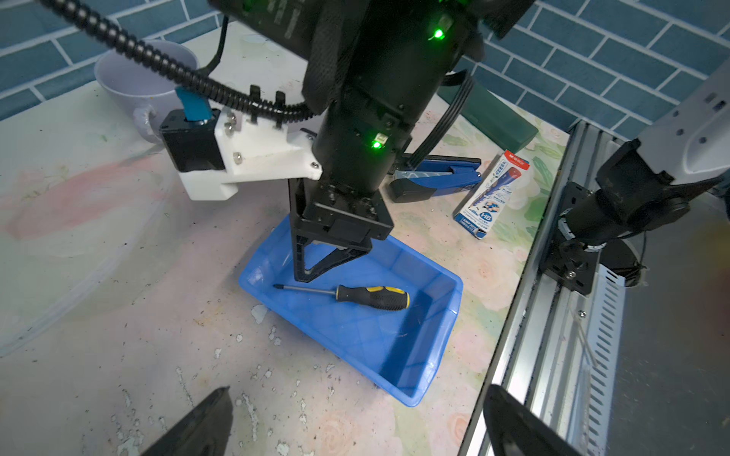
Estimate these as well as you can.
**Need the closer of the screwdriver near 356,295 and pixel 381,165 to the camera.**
pixel 381,165

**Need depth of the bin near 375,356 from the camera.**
approx. 282 mm

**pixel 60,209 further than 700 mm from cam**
no

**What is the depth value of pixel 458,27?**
approx. 116 mm

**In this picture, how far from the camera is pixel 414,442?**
approx. 256 mm

